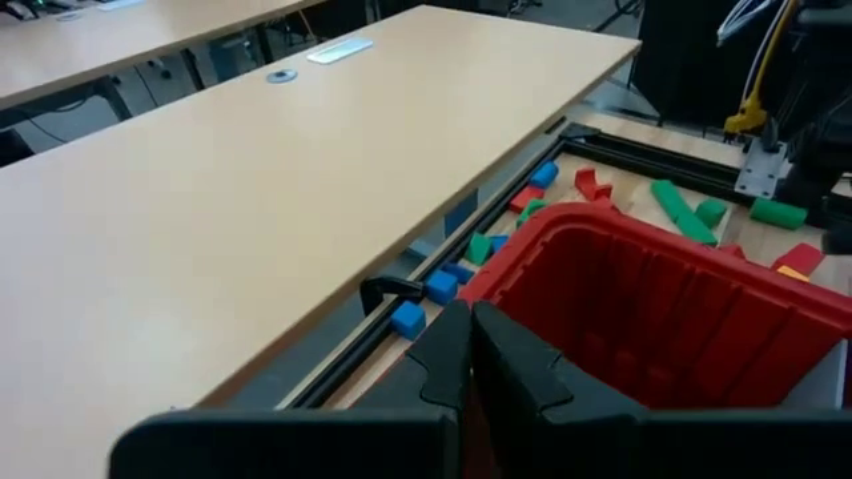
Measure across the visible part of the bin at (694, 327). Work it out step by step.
Physical size ~ 23.8 cm
Opposite edges: (492, 258), (806, 373)
Apparent size = sqrt((806 - 492)**2 + (373 - 258)**2) = 334 px
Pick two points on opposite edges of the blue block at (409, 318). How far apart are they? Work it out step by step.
Physical size ~ 4.1 cm
Opposite edges: (397, 331), (421, 307)
Apparent size = sqrt((421 - 397)**2 + (331 - 307)**2) = 34 px
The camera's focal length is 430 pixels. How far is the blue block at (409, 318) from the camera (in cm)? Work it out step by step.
Depth = focal length * physical size / apparent size = 430 * 4.1 / 34 = 51.9 cm
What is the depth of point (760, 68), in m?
1.084
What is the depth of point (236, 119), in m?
0.880
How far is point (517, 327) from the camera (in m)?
0.087
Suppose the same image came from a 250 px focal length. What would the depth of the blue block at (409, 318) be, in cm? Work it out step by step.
Depth = focal length * physical size / apparent size = 250 * 4.1 / 34 = 30.1 cm
